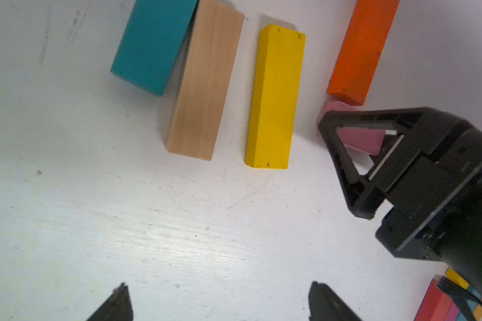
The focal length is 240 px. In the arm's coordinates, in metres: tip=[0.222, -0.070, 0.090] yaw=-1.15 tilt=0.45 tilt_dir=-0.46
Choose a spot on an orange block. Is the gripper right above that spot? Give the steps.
Orange block: pixel (369, 27)
Going straight down, the gripper lands at: (186, 216)
Gap right in the picture: about 0.141 m
Gap up in the picture: about 0.126 m
Picture right, in the arm's axes = (cos(yaw), sin(yaw)) = (cos(-1.15), sin(-1.15)) = (0.408, -0.913)
Picture up, in the arm's axes = (-sin(yaw), cos(yaw)) = (0.913, 0.408)
Move = gap right * picture right + gap up * picture up = 0.141 * (0.408, -0.913) + 0.126 * (0.913, 0.408) = (0.173, -0.077) m
New position = tip + move = (0.222, -0.070) + (0.173, -0.077) = (0.395, -0.147) m
Distance to move = sqrt(0.173^2 + (-0.077)^2) = 0.189 m
Lined up (within 0.02 m)? 0.189 >= 0.02, so no
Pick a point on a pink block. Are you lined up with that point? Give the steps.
Pink block: pixel (452, 314)
Going straight down, the gripper lands at: (186, 216)
Gap right in the picture: about 0.332 m
Gap up in the picture: about -0.168 m
Picture right, in the arm's axes = (cos(yaw), sin(yaw)) = (cos(-1.15), sin(-1.15)) = (0.408, -0.913)
Picture up, in the arm's axes = (-sin(yaw), cos(yaw)) = (0.913, 0.408)
Move = gap right * picture right + gap up * picture up = 0.332 * (0.408, -0.913) + (-0.168) * (0.913, 0.408) = (-0.018, -0.372) m
New position = tip + move = (0.222, -0.070) + (-0.018, -0.372) = (0.204, -0.442) m
Distance to move = sqrt((-0.018)^2 + (-0.372)^2) = 0.372 m
Lined up (within 0.02 m)? 0.372 >= 0.02, so no
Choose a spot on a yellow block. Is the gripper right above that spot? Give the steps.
Yellow block: pixel (281, 42)
Going straight down, the gripper lands at: (186, 216)
Gap right in the picture: about 0.066 m
Gap up in the picture: about 0.111 m
Picture right, in the arm's axes = (cos(yaw), sin(yaw)) = (cos(-1.15), sin(-1.15)) = (0.408, -0.913)
Picture up, in the arm's axes = (-sin(yaw), cos(yaw)) = (0.913, 0.408)
Move = gap right * picture right + gap up * picture up = 0.066 * (0.408, -0.913) + 0.111 * (0.913, 0.408) = (0.128, -0.015) m
New position = tip + move = (0.222, -0.070) + (0.128, -0.015) = (0.350, -0.085) m
Distance to move = sqrt(0.128^2 + (-0.015)^2) = 0.129 m
Lined up (within 0.02 m)? 0.129 >= 0.02, so no
